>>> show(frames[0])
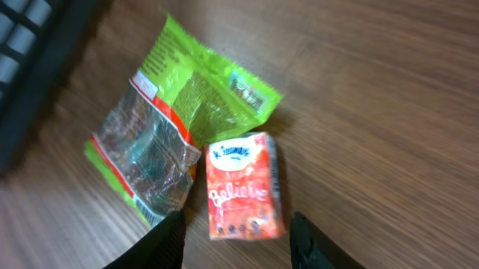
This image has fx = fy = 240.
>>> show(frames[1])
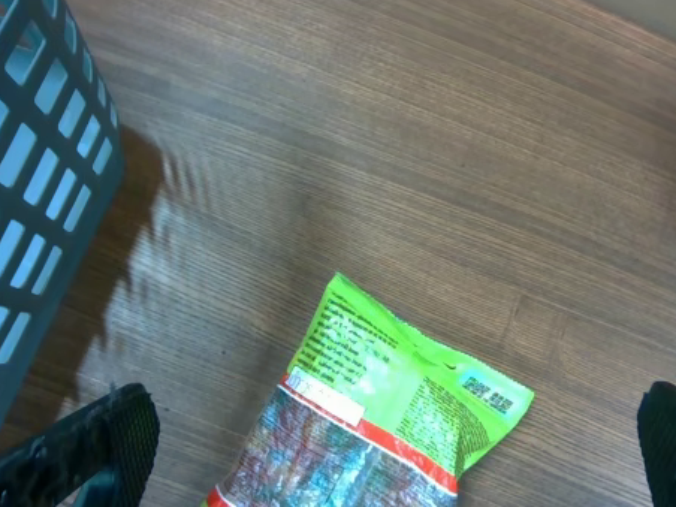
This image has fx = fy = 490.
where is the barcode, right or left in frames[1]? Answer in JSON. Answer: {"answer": "right"}
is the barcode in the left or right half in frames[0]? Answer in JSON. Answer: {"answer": "left"}
